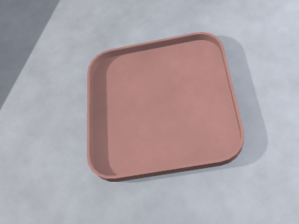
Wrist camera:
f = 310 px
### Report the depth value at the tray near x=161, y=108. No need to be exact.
Approximately 47 cm.

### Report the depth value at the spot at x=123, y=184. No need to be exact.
Approximately 43 cm.

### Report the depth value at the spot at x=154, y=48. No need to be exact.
Approximately 52 cm.

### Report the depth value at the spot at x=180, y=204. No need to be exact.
Approximately 40 cm.

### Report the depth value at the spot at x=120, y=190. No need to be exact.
Approximately 43 cm.

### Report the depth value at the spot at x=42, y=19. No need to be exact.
Approximately 62 cm.

